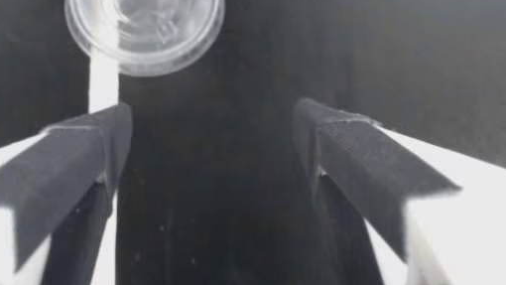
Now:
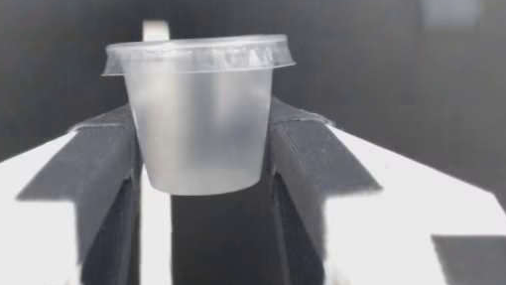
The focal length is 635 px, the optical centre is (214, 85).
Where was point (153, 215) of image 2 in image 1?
[100, 70]
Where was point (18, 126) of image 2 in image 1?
out of view
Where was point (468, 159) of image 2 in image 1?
[414, 21]
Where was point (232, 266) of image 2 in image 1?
[179, 119]
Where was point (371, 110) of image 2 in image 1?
out of view
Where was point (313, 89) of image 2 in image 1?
out of view
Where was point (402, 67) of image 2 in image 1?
out of view
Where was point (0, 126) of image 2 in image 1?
out of view
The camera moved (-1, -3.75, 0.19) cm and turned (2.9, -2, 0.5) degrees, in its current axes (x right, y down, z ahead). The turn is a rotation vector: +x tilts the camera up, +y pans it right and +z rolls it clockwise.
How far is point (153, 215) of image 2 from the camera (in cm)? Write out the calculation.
Same point in image 1: (100, 70)
Lens distortion: small
Corrected for the turn = (100, 70) rotated by (-2.9, 2, -0.5) degrees = (123, 103)
Disparity in y = 103 - 215 = -112 px
Pixels from centre = 103 - 85 = 18 px
Depth = (focal length * move down - pixels from centre * move ahead) / disparity = (635 * (-3.75) - 18 * 0.19) / (-112) = (-2381.25 - 3.42) / (-112) = -2384.67 / (-112) = 21.3 cm
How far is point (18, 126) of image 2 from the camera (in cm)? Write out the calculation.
Same point in image 1: out of view, so can't triangulate
Estimated depth ~ 21.9 cm
